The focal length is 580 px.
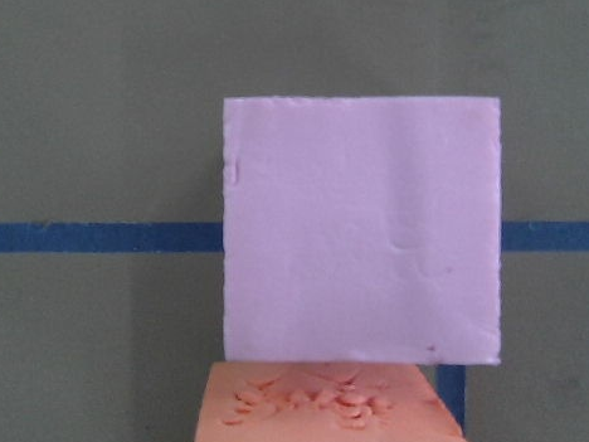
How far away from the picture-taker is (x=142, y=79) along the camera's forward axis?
184 millimetres

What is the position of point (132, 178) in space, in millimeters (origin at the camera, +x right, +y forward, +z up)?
(-52, 186, 14)

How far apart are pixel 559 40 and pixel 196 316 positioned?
14.6cm

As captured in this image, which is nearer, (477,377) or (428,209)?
(428,209)

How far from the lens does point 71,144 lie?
0.185m

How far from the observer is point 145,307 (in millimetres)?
188

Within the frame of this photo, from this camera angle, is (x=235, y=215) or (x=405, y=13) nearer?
(x=235, y=215)

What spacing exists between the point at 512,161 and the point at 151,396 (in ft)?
0.453

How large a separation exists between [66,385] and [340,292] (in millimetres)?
108

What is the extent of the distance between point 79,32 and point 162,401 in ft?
0.397

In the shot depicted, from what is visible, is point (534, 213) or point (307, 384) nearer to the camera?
point (307, 384)

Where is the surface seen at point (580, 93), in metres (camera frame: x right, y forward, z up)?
(0.092, 0.187, 0.041)

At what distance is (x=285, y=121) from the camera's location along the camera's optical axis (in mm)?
129

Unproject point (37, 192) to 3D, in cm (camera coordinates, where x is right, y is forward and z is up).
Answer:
(-8.2, 18.5, 0.9)

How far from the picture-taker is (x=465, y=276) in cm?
13.1

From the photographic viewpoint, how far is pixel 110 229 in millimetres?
186

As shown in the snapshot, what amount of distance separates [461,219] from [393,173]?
18 mm

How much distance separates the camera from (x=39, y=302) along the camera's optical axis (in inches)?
7.37

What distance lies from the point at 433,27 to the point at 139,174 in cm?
10.5

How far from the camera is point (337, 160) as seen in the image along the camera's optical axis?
0.424 ft

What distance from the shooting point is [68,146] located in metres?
0.185
